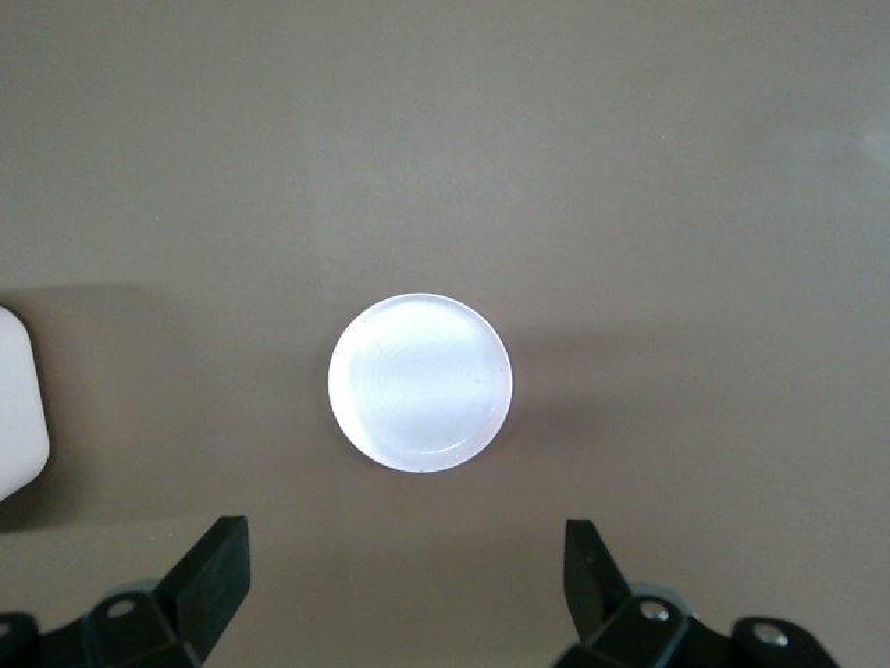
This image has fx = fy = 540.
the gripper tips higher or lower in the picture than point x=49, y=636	higher
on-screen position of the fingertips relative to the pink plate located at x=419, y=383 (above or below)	below
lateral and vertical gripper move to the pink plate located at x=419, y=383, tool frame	left: 1.6 cm / down: 3.5 cm
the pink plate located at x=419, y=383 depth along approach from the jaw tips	39.5 cm
